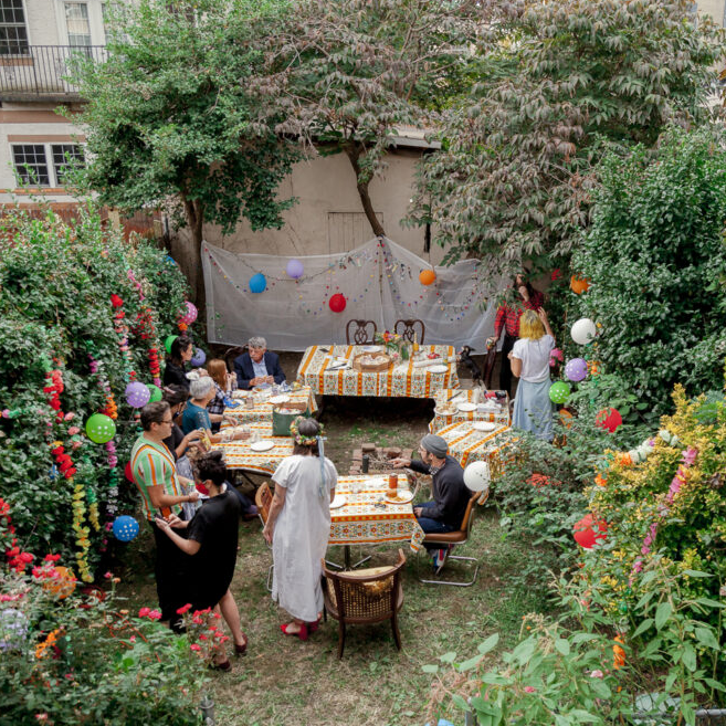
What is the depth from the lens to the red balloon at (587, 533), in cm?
475.8
